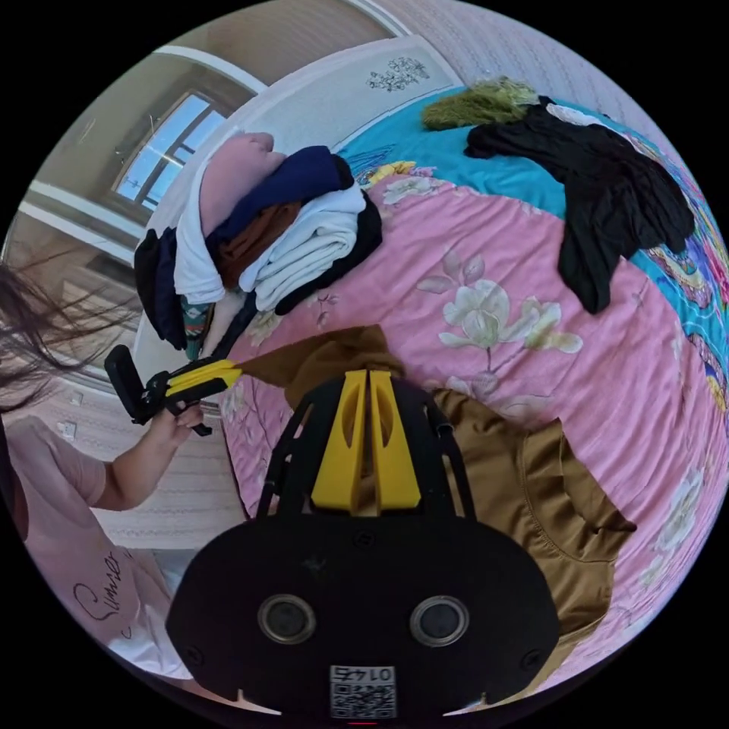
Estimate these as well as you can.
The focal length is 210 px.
- Which object has the greater depth, the spot at <327, 464> or the spot at <264, 404>?
A) the spot at <327, 464> B) the spot at <264, 404>
- B
- Roughly how far is the spot at <487, 272> from the spot at <264, 404> in the actual scene?
A) 43.1 centimetres B) 4.4 centimetres C) 9.4 centimetres D) 20.1 centimetres
- A
- How far into the scene is the spot at <490, 266>, counting from the camera?
A) 101.2 centimetres B) 47.4 centimetres C) 22.2 centimetres
- C
- Along the viewing direction, how far away is the spot at <512, 487>?
A) 28.2 centimetres B) 16.1 centimetres
- B
- Work out which of the spot at <527, 522> and the spot at <487, 272> is closer to the camera.
A) the spot at <487, 272> B) the spot at <527, 522>
- B
- What's the z-distance of the spot at <509, 265> from the camera?
A) 20.8 centimetres B) 10.6 centimetres C) 5.4 centimetres D) 2.8 centimetres
- A
